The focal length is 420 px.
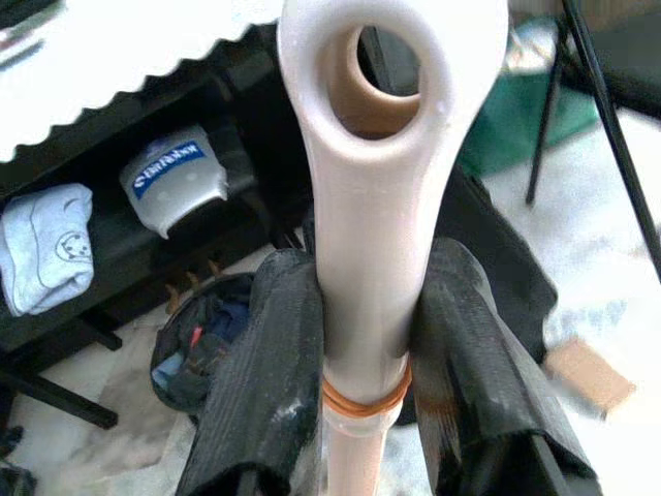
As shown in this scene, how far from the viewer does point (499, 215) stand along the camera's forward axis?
2.537 ft

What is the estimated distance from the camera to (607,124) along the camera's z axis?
66.9 centimetres

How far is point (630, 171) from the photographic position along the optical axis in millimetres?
679

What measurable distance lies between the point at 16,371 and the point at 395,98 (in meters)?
1.097

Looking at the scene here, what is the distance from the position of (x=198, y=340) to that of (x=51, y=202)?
37.6 cm

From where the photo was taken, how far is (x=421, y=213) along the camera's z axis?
6.6 cm

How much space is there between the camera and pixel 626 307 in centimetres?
81.9

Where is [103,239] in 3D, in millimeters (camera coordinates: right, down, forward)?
(-426, -6, 772)

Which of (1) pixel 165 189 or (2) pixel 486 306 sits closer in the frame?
(2) pixel 486 306

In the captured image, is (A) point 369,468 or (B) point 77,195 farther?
(B) point 77,195

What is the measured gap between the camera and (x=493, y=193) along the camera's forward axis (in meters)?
1.128

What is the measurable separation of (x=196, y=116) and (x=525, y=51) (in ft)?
2.740

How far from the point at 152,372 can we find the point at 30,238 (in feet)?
1.057

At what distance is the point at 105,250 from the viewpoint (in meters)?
0.758

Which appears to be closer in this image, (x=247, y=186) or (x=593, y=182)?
(x=247, y=186)

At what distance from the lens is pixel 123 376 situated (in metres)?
1.183

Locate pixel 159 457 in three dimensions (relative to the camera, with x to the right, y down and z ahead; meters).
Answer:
(-0.407, 0.501, 0.968)
